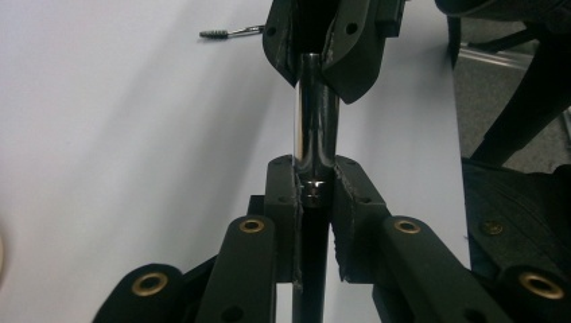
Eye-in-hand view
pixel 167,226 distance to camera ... 19.6 centimetres.
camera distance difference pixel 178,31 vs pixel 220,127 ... 4.8 centimetres.
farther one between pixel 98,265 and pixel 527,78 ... Pixel 527,78.
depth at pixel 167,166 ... 21.7 centimetres.
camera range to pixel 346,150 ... 23.3 centimetres.
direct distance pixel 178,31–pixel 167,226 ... 19.4 centimetres.
